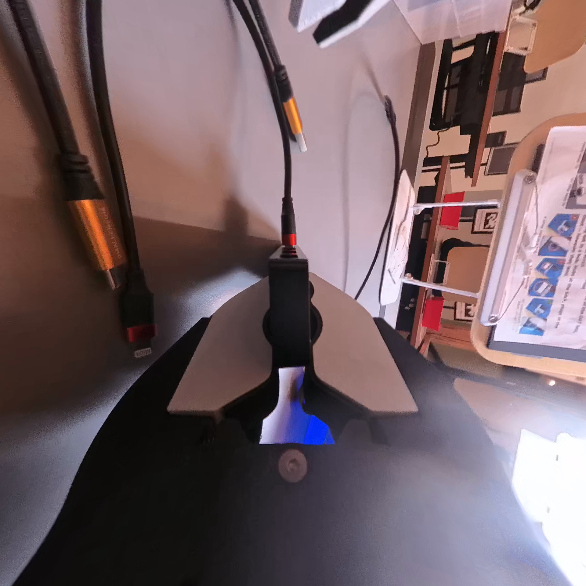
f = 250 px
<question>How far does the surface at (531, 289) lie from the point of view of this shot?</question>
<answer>About 35.0 centimetres from the camera.</answer>
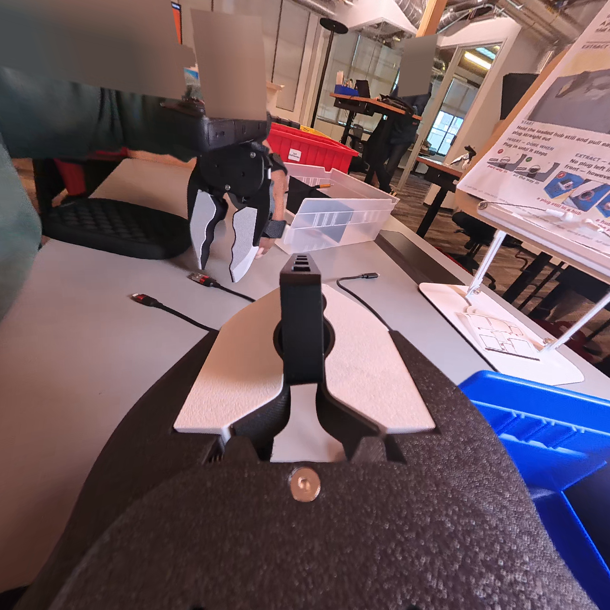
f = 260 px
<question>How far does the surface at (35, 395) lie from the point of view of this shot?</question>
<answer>About 18.4 centimetres from the camera.</answer>
